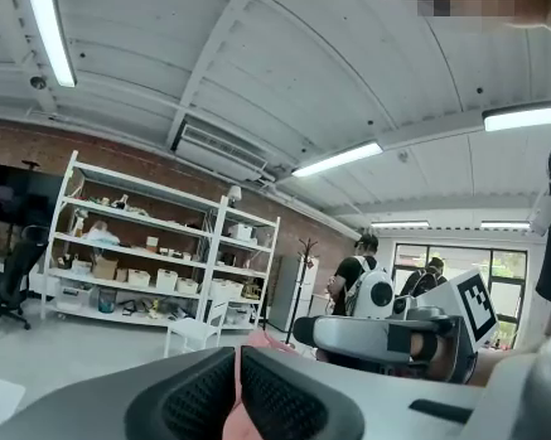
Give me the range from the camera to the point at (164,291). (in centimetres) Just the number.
208.9
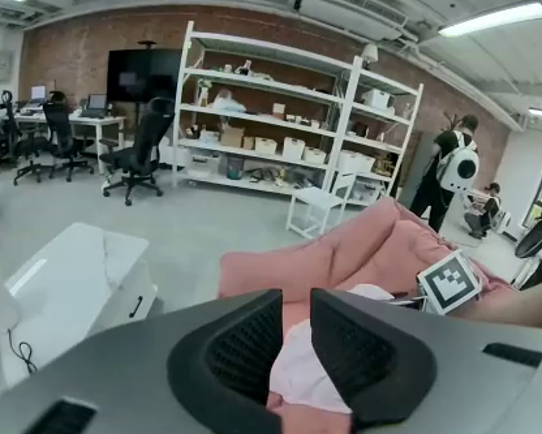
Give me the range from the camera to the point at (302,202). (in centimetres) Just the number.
278.9
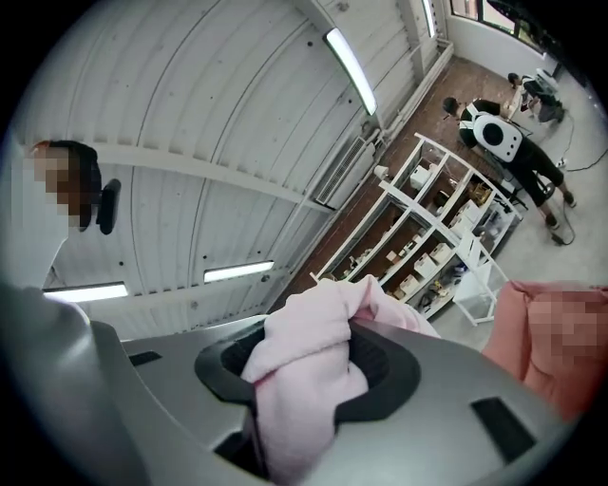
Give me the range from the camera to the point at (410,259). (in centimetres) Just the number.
228.8
